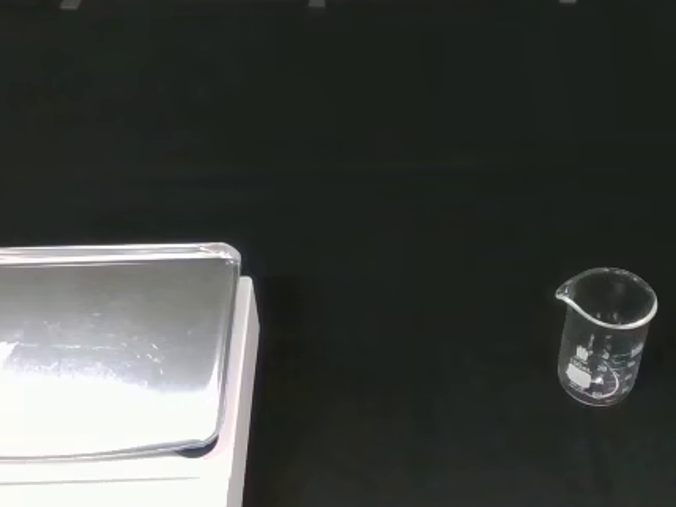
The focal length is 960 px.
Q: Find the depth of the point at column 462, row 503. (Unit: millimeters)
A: 579
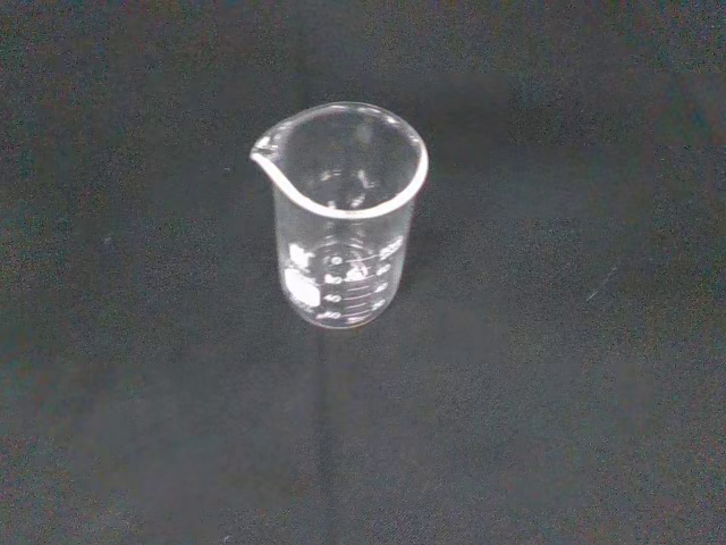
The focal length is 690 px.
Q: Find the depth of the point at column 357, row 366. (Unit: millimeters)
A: 287
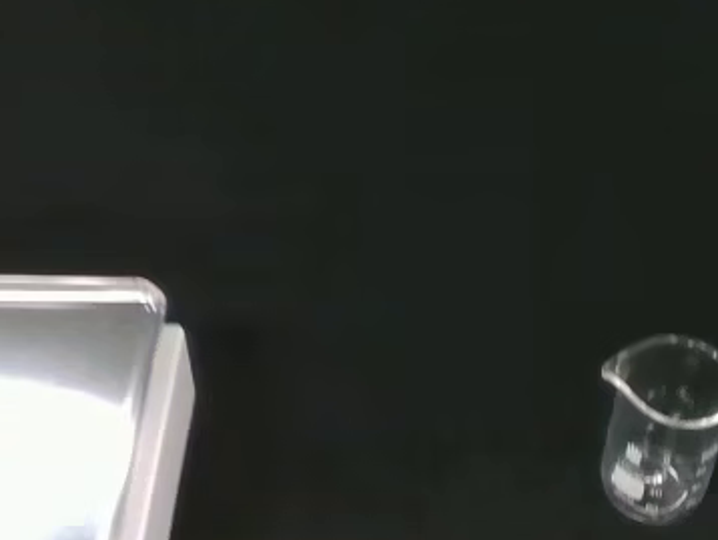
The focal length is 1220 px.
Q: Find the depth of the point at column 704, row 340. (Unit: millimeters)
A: 663
